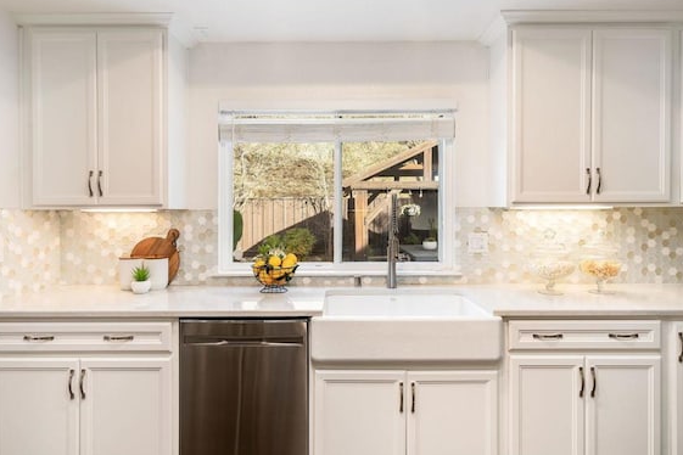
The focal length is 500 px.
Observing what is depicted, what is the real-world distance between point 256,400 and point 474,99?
2.01 metres

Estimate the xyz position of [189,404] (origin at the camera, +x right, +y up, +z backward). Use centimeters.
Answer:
(-68, -79, -223)

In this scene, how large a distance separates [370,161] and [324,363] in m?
1.33

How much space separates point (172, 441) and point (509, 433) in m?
1.51

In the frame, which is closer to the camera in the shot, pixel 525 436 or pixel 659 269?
pixel 525 436

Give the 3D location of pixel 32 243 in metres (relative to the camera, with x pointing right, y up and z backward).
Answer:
(-1.65, -0.09, -2.68)

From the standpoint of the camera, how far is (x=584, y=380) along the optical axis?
222 centimetres

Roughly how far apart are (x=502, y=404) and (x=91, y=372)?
6.02ft

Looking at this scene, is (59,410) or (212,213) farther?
(212,213)

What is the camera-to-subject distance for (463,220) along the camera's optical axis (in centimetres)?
294

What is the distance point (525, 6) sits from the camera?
2451mm

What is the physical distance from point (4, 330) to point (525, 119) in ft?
8.68

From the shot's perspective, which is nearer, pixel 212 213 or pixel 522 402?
pixel 522 402

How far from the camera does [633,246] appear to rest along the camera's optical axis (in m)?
2.90

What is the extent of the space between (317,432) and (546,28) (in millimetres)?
2257

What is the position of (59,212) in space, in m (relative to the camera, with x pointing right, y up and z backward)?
(-1.65, 0.09, -2.94)

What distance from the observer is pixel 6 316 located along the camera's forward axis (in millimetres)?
2213

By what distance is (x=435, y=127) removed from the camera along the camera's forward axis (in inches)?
114

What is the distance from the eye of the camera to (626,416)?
2.22m

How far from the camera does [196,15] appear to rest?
8.39 feet

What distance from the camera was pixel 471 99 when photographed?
9.52ft
